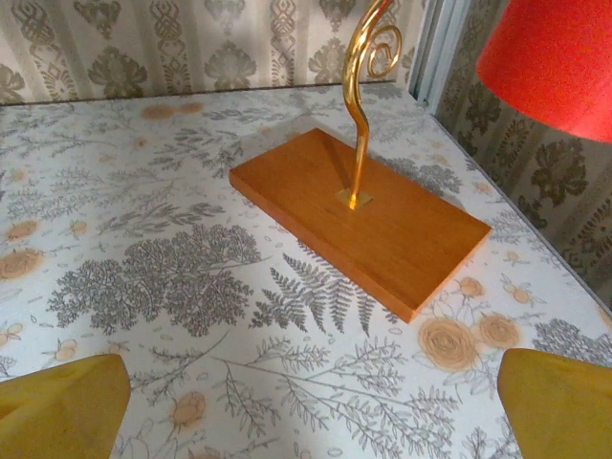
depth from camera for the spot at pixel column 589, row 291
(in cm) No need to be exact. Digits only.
29
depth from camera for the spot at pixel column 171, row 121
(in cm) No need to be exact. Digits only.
44
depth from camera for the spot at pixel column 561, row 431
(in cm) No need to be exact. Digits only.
7
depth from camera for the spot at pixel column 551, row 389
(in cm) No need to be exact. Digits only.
7
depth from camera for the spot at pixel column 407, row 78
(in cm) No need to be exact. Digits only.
57
